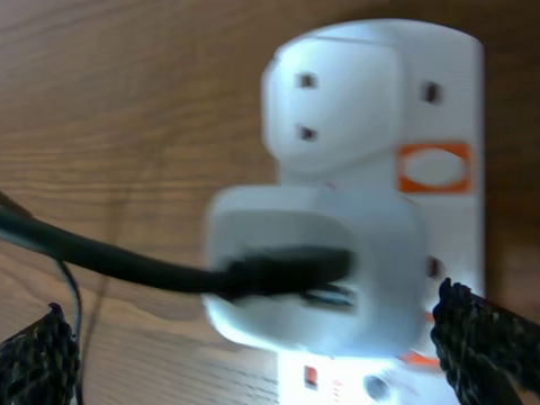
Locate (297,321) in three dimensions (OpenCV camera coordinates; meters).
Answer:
(0.007, 0.032, 0.100)

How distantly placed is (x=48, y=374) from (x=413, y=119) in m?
0.123

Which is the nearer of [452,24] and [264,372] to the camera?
[452,24]

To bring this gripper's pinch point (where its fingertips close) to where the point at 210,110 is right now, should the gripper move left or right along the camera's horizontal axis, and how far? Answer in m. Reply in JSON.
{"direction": "left", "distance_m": 0.023}

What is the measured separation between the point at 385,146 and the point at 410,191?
0.053 ft

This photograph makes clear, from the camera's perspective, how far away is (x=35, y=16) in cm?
25.5

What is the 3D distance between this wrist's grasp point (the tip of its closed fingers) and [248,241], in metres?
0.026

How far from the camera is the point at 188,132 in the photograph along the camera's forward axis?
0.191m

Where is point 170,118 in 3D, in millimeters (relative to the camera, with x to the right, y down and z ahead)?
(-55, -46, 196)

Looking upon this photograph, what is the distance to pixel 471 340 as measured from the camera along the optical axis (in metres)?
0.079

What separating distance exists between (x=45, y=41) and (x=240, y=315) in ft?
0.842

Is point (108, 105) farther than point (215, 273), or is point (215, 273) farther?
point (108, 105)

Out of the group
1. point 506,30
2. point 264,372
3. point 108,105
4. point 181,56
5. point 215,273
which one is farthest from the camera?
point 108,105

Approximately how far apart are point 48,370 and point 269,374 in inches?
4.30

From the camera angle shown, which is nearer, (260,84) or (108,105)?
(260,84)

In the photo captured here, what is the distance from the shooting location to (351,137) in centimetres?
12.3

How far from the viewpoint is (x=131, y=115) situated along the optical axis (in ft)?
0.689

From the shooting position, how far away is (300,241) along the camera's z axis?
0.320ft

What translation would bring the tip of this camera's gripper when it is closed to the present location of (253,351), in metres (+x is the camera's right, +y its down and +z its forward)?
(0.000, 0.037, 0.079)

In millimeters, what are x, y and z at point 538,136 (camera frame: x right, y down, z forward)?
(87, -22, 125)

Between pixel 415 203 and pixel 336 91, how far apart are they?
4.5cm

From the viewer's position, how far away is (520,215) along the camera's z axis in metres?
0.128

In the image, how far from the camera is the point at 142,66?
0.206 metres

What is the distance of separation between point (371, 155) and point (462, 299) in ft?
0.169

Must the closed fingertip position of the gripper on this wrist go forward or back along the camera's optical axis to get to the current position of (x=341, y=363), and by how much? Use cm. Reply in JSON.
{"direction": "forward", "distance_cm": 3.4}

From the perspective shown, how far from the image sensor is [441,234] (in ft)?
0.384

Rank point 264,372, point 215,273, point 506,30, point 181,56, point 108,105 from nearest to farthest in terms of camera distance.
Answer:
point 215,273
point 506,30
point 264,372
point 181,56
point 108,105
